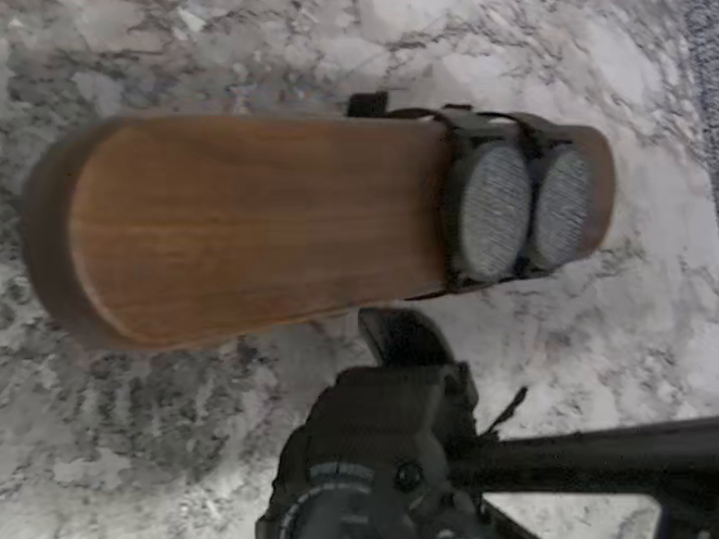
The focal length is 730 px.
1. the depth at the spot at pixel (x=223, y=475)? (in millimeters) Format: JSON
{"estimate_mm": 247}
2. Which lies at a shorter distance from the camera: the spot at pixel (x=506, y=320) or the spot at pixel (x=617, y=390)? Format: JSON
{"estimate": "spot at pixel (x=506, y=320)"}
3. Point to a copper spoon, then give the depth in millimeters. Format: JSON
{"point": null, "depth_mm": null}
